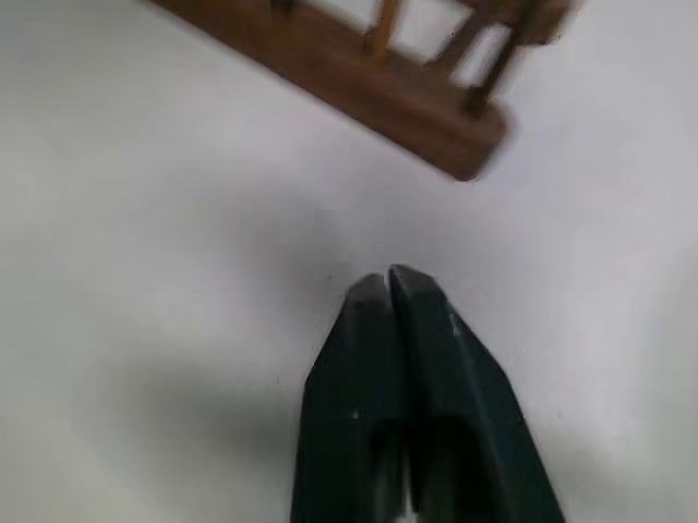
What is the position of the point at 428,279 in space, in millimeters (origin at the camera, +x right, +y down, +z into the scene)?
(16, 3, 79)

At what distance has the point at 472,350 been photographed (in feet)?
0.21

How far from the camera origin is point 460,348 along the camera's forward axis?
6.4 centimetres

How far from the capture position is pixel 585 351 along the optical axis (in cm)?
12.9

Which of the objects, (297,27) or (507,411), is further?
(297,27)

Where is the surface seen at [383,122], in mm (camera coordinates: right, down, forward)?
(14, -50, 155)

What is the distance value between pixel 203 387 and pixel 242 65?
4.77 inches

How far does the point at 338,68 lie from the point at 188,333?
0.10m

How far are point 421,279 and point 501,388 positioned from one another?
24 millimetres

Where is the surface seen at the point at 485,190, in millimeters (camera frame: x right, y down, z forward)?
(51, -25, 154)

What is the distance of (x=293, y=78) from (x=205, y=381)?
0.11m

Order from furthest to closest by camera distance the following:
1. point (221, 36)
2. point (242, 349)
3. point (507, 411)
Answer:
1. point (221, 36)
2. point (242, 349)
3. point (507, 411)

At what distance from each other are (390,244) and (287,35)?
8.6cm

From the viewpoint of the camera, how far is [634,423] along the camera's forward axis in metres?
0.12

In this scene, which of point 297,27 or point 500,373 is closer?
point 500,373

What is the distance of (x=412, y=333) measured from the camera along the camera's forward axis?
0.07m

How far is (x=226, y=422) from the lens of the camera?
0.354ft

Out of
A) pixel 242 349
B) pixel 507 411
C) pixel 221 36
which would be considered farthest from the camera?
pixel 221 36

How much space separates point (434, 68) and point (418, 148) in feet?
0.10

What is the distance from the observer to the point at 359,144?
157 mm

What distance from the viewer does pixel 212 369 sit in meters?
0.11

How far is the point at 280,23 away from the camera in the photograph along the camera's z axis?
0.15 meters

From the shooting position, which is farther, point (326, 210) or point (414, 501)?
point (326, 210)
